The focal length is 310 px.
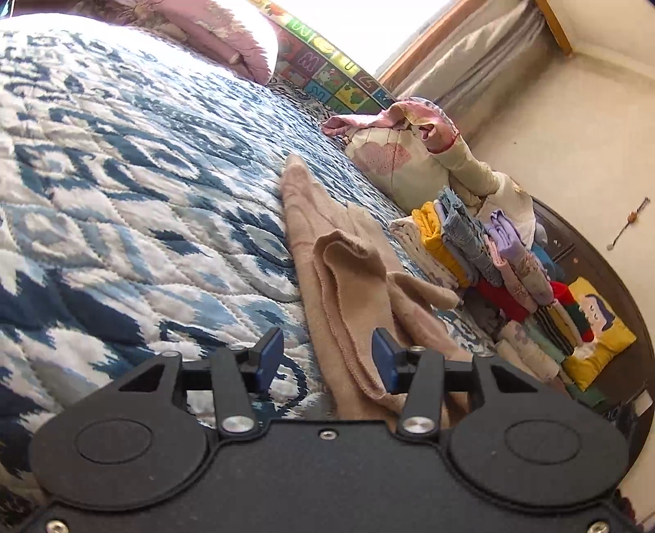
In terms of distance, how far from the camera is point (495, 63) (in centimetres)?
151.8

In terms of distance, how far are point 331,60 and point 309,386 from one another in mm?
1826

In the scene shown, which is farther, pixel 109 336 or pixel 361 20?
pixel 361 20

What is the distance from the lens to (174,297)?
0.583ft

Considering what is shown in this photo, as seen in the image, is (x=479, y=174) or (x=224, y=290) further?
(x=479, y=174)

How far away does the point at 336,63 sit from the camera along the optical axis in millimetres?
1522

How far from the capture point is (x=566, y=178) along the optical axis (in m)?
1.29

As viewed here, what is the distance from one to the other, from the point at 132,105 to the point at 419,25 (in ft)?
6.81

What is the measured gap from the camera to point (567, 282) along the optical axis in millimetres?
1053

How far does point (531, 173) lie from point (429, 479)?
1985 millimetres

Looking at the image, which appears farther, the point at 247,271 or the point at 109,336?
the point at 247,271

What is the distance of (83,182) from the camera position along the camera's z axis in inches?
6.66

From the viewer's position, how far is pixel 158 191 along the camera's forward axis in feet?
0.75

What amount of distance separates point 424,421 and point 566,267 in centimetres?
148.6

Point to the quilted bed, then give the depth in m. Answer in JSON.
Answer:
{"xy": [123, 184], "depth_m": 0.204}

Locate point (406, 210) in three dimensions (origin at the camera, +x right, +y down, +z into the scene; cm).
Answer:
(29.9, -20.6, 113.6)

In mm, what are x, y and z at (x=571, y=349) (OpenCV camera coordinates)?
(658, 232, 609)

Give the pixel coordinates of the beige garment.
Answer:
[348, 270]

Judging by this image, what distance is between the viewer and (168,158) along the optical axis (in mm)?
271
